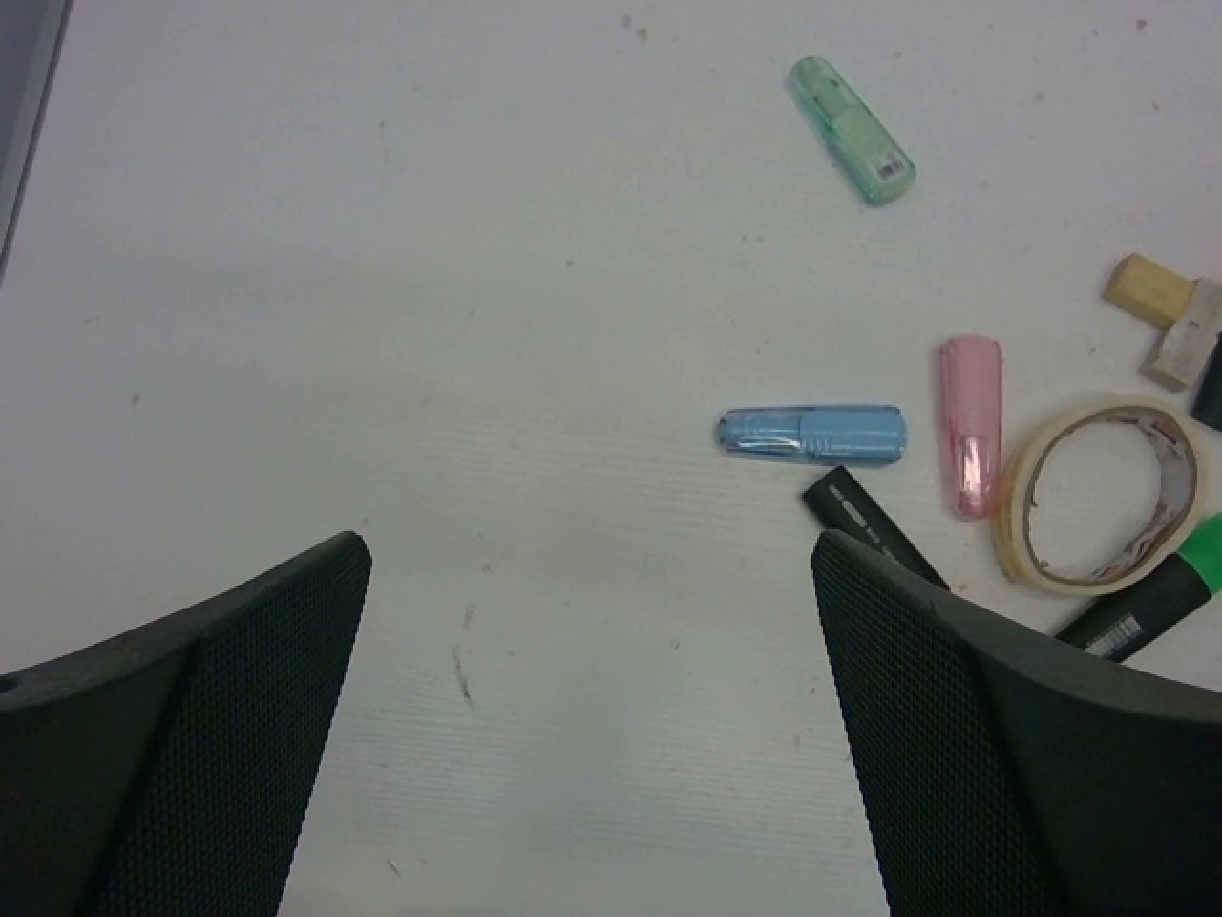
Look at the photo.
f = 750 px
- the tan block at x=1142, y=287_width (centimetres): 2.5
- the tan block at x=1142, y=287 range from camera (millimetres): 349
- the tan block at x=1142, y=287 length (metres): 0.037
